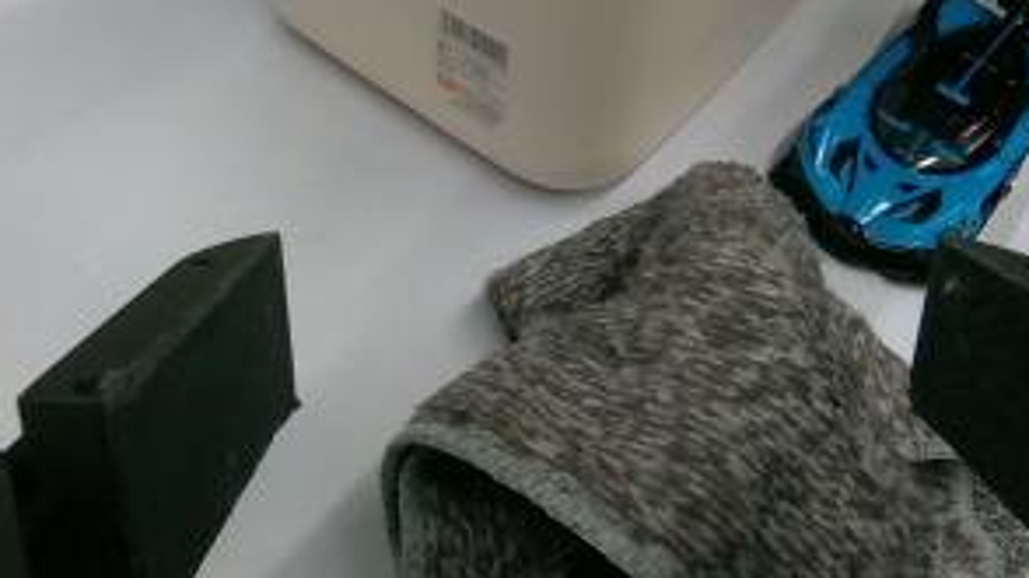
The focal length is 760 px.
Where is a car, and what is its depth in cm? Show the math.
Position in the image: (904, 159)
Edge pixels: (872, 56), (1009, 186)
Apparent size = √((1009 − 872)² + (186 − 56)²) = 189 px
True size ≈ 6.9 cm
Depth = focal length × true size / apparent size = 760 × 6.9 / 189 = 27.7 cm
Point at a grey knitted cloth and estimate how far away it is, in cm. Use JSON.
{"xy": [677, 474], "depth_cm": 12.3}
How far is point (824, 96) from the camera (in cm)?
30.7
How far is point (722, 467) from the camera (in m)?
0.124
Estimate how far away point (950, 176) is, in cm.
25.5
